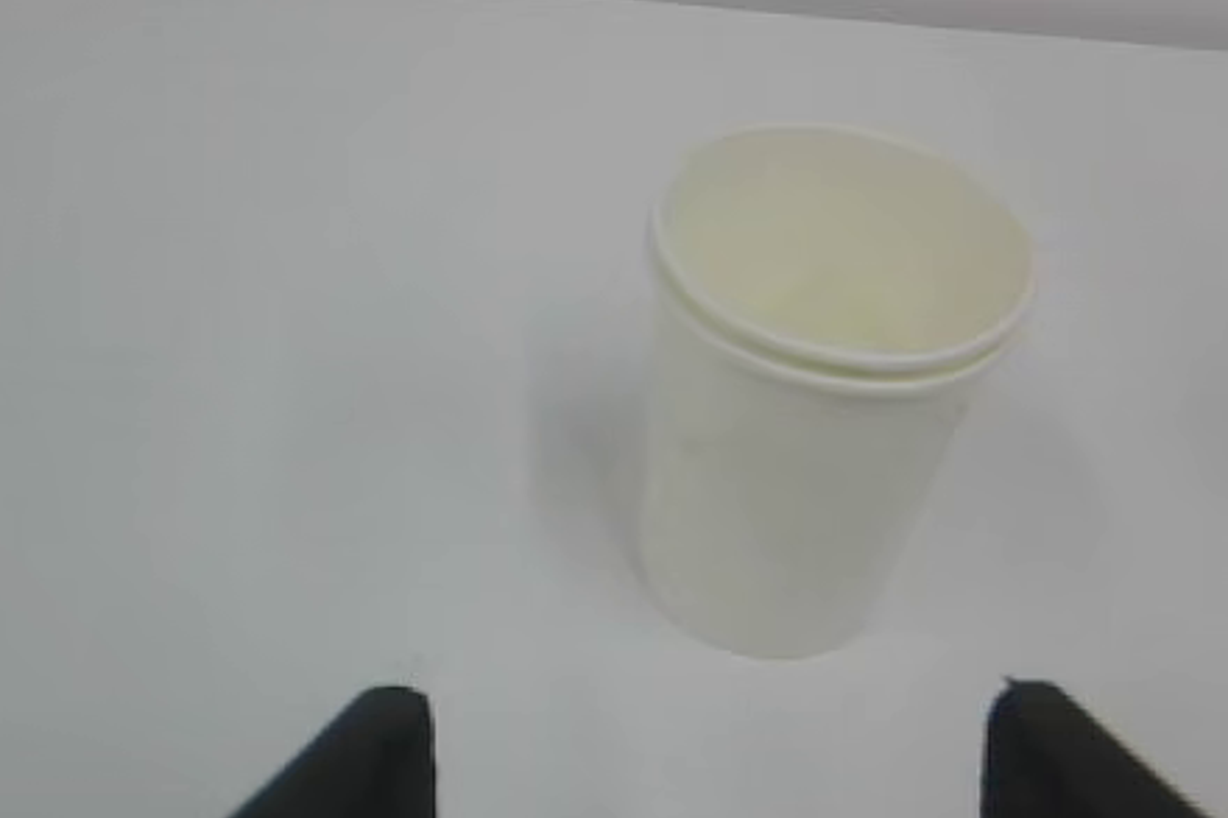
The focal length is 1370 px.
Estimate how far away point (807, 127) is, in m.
0.257
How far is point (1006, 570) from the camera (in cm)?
30.1
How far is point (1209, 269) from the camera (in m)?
0.405
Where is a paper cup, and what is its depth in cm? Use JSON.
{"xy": [816, 428], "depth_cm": 22.2}
